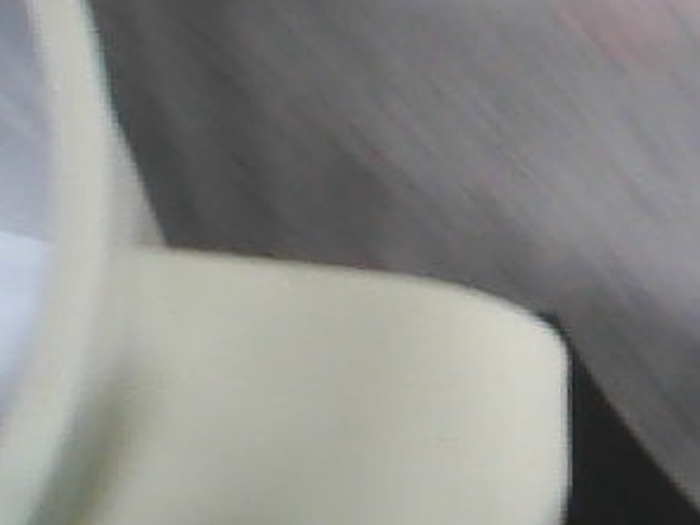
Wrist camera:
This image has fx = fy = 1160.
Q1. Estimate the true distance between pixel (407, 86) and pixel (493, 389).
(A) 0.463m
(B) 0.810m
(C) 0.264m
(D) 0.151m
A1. D

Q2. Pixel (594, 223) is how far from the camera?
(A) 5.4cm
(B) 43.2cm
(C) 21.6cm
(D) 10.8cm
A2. C

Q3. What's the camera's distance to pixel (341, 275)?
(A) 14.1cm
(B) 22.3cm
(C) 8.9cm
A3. C

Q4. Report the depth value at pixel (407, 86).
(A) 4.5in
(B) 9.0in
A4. B

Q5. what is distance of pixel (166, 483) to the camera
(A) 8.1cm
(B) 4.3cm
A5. A

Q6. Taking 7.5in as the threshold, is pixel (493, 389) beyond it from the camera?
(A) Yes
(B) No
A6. B

